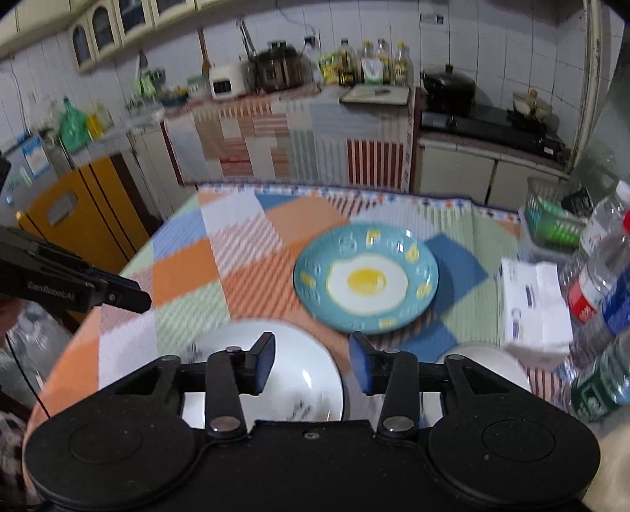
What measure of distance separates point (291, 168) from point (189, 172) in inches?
26.75

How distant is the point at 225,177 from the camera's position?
5.161 feet

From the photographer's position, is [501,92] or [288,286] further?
[501,92]

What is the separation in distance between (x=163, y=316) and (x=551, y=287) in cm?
56.6

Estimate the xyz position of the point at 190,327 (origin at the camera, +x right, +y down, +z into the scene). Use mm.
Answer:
(-177, 83, 404)

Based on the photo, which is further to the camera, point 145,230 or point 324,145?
point 324,145

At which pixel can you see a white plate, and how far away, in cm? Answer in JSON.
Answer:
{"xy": [289, 372], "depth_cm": 31.4}

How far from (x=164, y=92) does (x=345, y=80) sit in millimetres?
1234

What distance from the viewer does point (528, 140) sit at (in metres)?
0.928

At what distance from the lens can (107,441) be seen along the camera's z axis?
0.136 ft

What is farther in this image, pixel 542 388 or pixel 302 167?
pixel 302 167

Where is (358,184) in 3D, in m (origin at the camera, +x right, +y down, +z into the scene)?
(0.224, -0.408, 1.357)

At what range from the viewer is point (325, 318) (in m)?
0.359

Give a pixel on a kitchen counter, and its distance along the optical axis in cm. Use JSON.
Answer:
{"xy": [299, 129], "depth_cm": 123.2}

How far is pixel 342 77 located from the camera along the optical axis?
4.115 ft

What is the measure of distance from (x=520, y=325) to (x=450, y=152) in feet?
3.410

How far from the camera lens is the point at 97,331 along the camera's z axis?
41.3 cm

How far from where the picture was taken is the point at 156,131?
1457 mm

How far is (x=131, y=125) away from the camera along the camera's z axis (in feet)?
5.196

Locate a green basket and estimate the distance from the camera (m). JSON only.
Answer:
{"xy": [551, 220], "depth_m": 0.320}

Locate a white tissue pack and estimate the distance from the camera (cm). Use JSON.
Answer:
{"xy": [533, 307], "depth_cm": 28.1}
